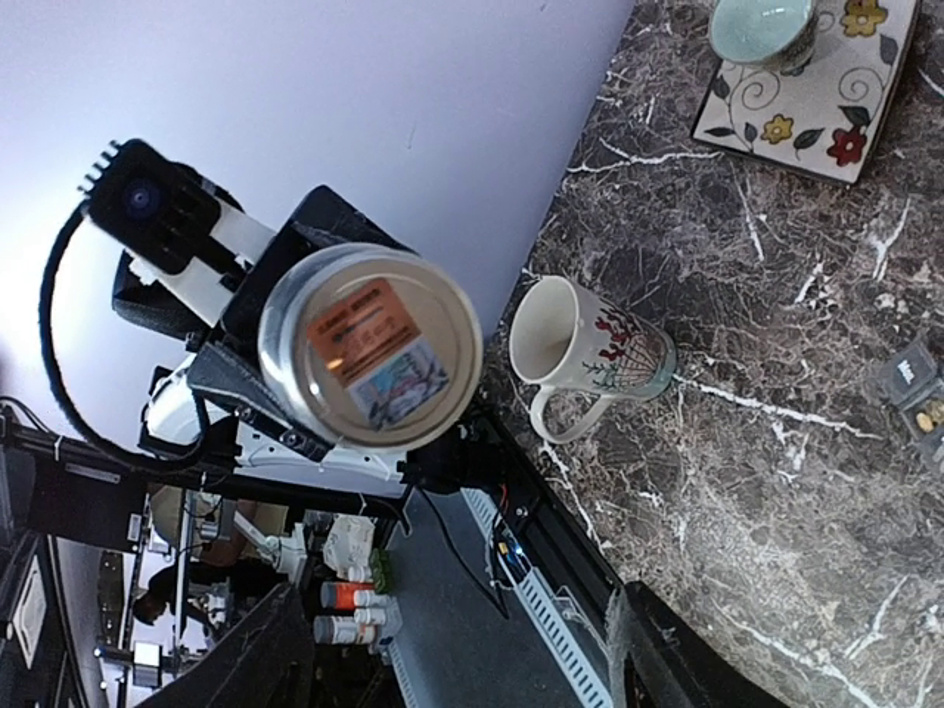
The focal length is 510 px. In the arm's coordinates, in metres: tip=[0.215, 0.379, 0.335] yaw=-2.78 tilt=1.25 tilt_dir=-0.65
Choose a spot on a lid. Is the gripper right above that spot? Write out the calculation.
Lid: pixel (385, 357)
Spot straight below the gripper: (874, 548)
Offset right in the image ≈ 0.014 m, ignoring height (the point only appears left of the landing spot because of the viewpoint)
Offset up in the image ≈ 0.046 m
Image right, in the arm's axes = (cos(yaw), sin(yaw)) = (cos(-2.78), sin(-2.78)) = (-0.935, -0.354)
Image up, in the arm's axes = (-sin(yaw), cos(yaw)) = (0.354, -0.935)
Move = offset right · image right + offset up · image up = 0.014 · (-0.935, -0.354) + 0.046 · (0.354, -0.935) = (0.003, -0.048) m
Goal = tip + move = (0.215, 0.379) + (0.003, -0.048) = (0.218, 0.331) m
Length of the move = √(0.003² + (-0.048)²) = 0.048 m
Lined up (within 0.02 m)? 0.048 ≥ 0.02, so no
